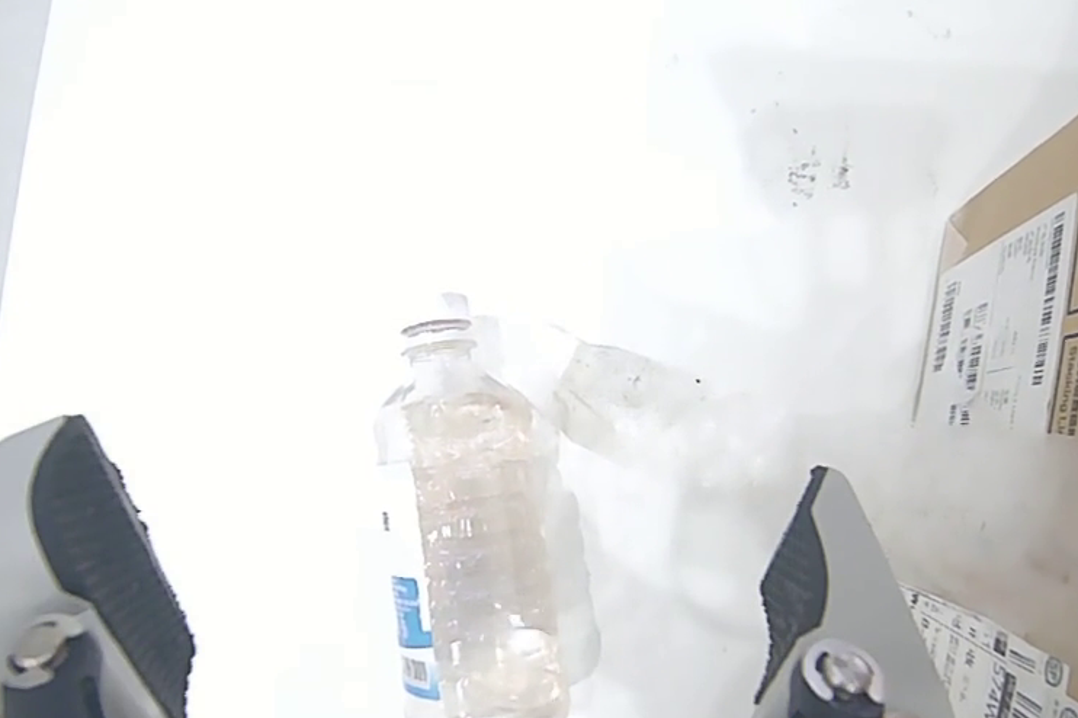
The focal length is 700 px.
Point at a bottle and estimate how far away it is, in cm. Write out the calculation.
Position in the image: (461, 442)
Edge pixels: (386, 533), (542, 523)
Size in the image = √((542 - 386)² + (533 - 523)²) = 156 px
Actual size ≈ 6.5 cm
Distance = focal length · actual size / size in the image = 700 · 6.5 / 156 = 29.2 cm
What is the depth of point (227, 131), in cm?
35.1
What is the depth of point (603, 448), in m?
0.304
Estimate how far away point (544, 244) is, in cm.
31.0
